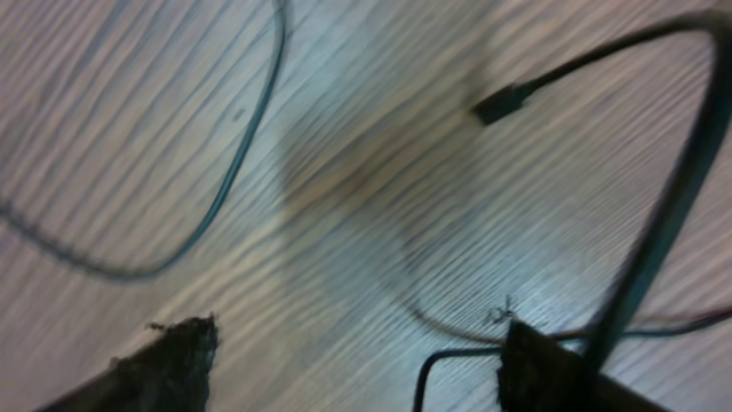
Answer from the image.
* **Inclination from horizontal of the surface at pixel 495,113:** 0 degrees
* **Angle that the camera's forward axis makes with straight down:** 15 degrees
